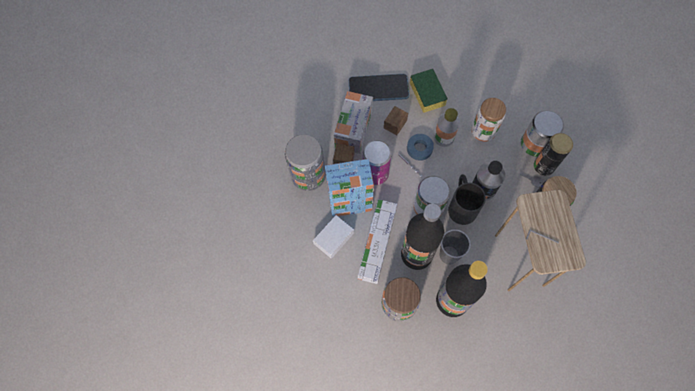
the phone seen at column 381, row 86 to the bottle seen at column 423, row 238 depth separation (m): 0.37
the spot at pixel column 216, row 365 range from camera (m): 1.23
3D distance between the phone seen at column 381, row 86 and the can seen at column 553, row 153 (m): 0.47
